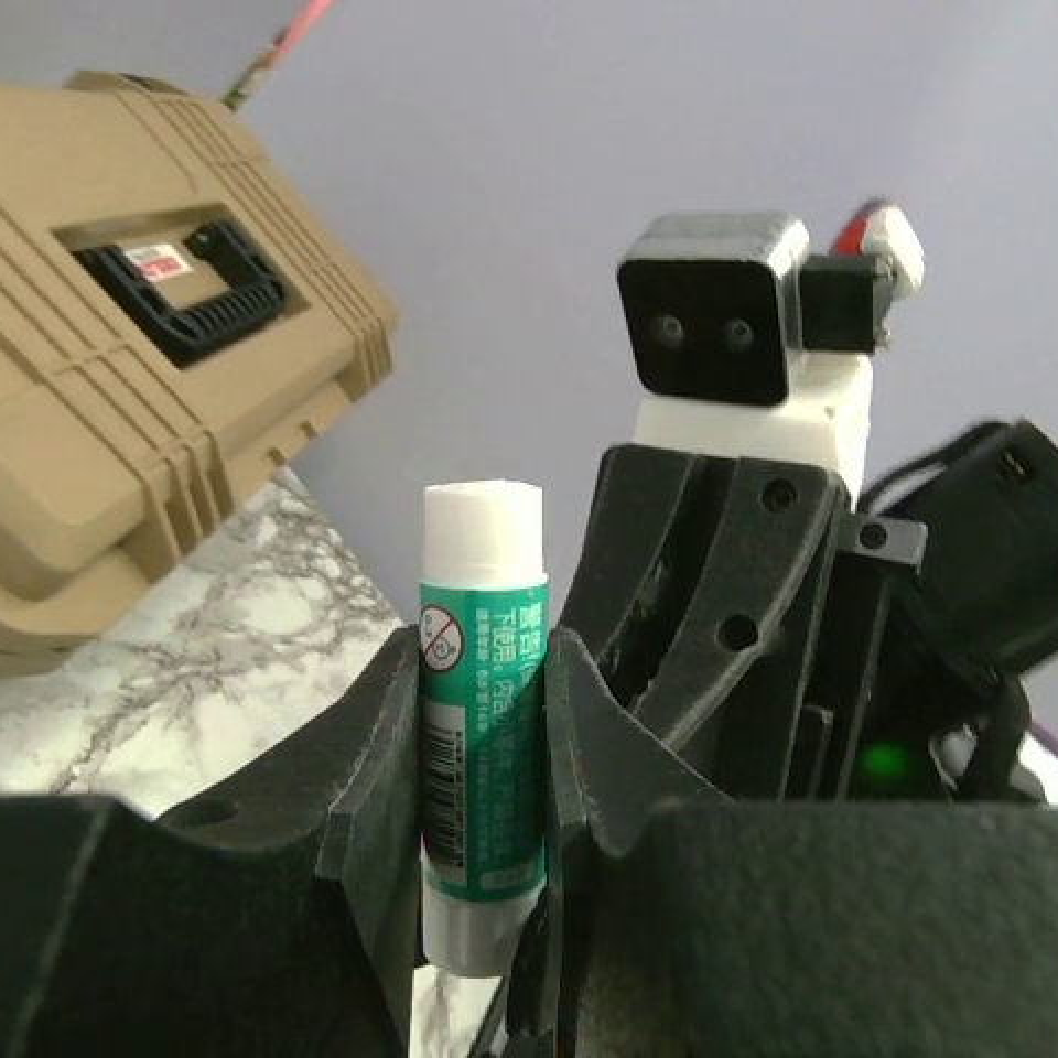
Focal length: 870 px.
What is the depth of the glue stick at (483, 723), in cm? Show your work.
Physical size ≈ 7.5 cm
Edge pixels: (483, 481), (483, 975)
Size in pixels = 975 - 481 = 494 px
Distance from the camera = focal length * physical size / size in pixels = 870 * 7.5 / 494 = 13.2 cm
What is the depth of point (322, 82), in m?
0.77
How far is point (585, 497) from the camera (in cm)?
79.0
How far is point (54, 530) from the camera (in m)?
0.29
